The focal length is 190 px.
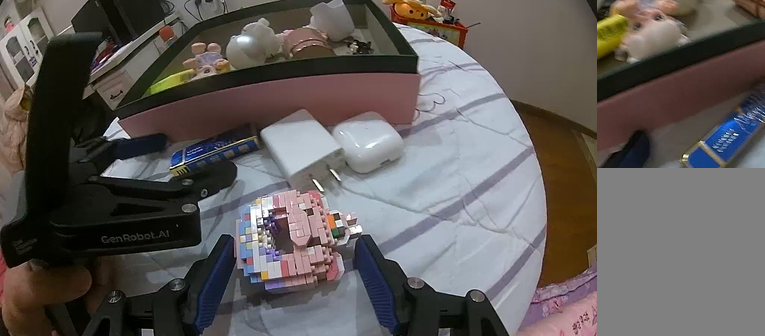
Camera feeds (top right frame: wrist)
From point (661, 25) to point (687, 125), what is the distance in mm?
65

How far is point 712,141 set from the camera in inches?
3.97

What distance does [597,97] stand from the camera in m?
0.081

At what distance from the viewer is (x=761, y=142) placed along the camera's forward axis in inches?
4.20

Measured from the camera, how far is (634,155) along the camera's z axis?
96 millimetres

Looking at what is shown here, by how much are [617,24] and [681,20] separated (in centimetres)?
6.2

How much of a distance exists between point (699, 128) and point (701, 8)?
0.404 ft

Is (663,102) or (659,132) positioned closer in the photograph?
(663,102)

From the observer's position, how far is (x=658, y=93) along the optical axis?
0.092 m

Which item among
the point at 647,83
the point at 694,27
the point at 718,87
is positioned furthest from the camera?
the point at 694,27

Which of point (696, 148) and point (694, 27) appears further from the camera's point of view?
point (694, 27)

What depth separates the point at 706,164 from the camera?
94 mm

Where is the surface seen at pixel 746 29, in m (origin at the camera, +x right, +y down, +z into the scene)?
(0.030, -0.025, 0.083)

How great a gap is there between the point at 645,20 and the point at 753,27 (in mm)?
72

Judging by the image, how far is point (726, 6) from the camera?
18.1 centimetres

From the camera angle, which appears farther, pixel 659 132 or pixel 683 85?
pixel 659 132

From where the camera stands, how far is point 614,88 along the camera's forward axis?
0.081 metres

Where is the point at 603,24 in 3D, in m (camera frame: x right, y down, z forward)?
(-0.064, -0.045, 0.139)

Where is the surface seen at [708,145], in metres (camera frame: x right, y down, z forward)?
(0.014, 0.033, 0.100)

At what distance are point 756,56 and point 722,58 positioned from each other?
2.3 centimetres

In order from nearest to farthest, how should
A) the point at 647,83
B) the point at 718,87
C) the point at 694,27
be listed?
the point at 647,83 → the point at 718,87 → the point at 694,27

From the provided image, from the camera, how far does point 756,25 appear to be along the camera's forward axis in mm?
83

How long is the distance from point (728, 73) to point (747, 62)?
1.2 cm
